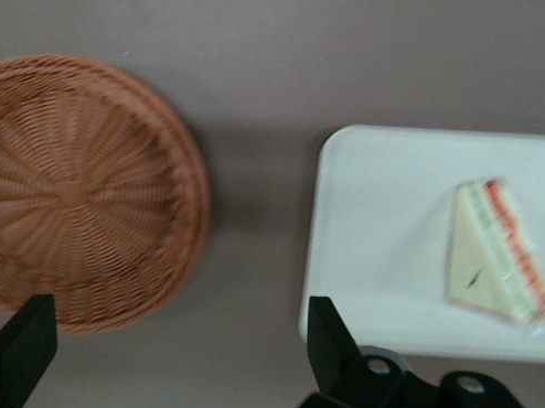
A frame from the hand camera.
the sandwich left/right from fingers - right by 28.4 cm
distance, fingertips to the reddish-brown wicker basket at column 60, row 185 - 33.8 cm
distance, fingertips to the cream tray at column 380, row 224 - 36.7 cm
